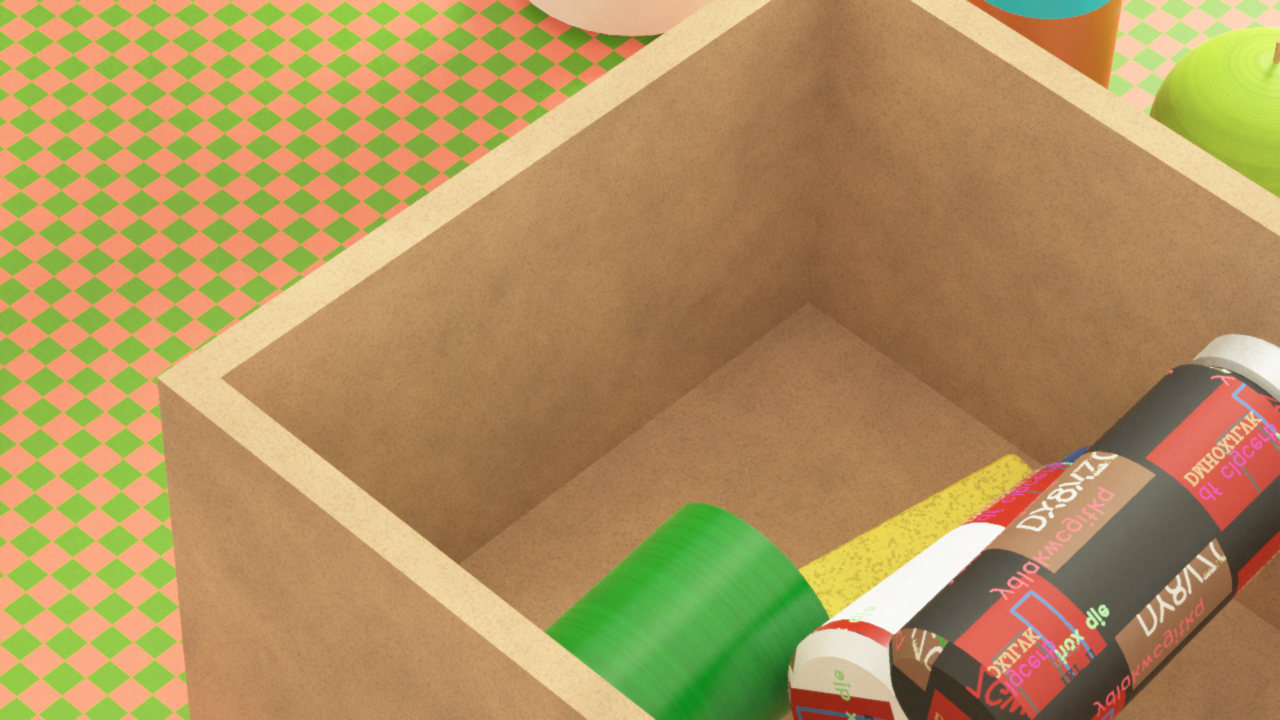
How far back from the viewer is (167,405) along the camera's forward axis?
44.91 inches

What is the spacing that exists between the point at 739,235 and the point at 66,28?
0.316 metres

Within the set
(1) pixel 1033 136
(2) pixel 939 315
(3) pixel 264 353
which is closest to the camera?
(3) pixel 264 353

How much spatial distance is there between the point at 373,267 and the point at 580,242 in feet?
0.337

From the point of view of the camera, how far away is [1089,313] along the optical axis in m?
1.279

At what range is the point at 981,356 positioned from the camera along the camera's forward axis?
4.385ft

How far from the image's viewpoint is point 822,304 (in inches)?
54.74

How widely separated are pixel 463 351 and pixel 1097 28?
277 millimetres

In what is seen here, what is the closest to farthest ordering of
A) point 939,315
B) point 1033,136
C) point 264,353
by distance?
point 264,353, point 1033,136, point 939,315

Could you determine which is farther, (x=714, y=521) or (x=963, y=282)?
(x=963, y=282)

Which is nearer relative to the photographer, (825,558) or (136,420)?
(825,558)

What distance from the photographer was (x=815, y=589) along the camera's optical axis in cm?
125.4

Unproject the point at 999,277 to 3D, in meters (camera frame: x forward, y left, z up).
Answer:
(1.305, -0.122, 0.028)

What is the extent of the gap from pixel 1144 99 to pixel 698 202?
260 mm

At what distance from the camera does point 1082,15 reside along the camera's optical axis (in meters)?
1.347

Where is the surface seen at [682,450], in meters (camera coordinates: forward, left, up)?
(1.345, -0.015, -0.032)

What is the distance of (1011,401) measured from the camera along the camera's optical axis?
133.8 cm

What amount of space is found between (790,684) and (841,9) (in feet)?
0.819

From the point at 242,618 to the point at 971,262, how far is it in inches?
11.48

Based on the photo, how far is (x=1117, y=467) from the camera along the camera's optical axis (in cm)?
111.3

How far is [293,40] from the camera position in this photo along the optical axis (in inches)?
58.67

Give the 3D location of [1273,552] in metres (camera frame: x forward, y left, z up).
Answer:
(1.130, -0.187, -0.057)
